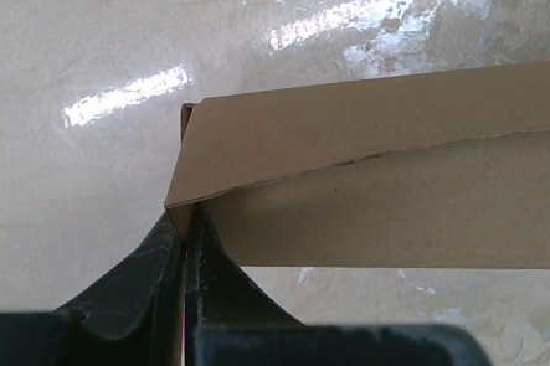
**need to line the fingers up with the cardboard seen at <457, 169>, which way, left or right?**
The answer is right.

